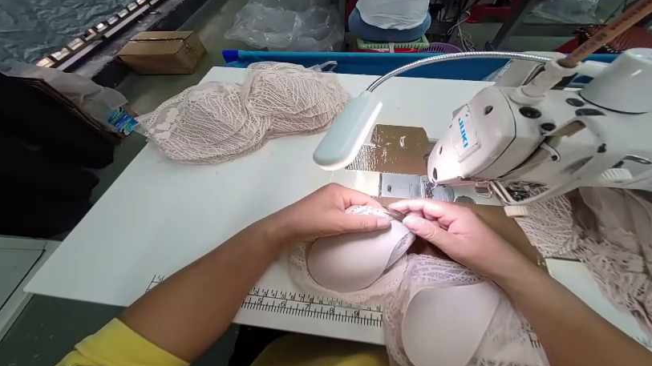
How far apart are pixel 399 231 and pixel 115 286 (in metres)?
0.32

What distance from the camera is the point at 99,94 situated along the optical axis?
44.83 inches

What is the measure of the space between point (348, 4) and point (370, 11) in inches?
22.26

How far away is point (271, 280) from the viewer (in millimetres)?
313

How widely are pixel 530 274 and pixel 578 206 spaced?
0.19 meters

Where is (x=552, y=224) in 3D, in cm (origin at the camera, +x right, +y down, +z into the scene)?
(28.9, 6.7, 33.1)

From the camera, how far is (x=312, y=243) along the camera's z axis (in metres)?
0.31

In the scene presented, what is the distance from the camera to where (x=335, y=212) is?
260mm

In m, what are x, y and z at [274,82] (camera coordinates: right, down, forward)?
(-0.078, -0.199, 0.348)

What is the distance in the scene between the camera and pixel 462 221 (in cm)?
25.3

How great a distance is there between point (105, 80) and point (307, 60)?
1.86 meters

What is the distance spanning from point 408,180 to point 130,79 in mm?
2129

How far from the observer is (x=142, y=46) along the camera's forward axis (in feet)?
4.96

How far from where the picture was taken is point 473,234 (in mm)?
248

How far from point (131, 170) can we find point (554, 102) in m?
0.51

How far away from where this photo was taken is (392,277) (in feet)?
0.97

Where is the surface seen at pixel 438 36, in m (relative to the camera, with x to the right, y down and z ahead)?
(0.835, -1.417, 1.577)

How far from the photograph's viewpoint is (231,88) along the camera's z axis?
35.2cm
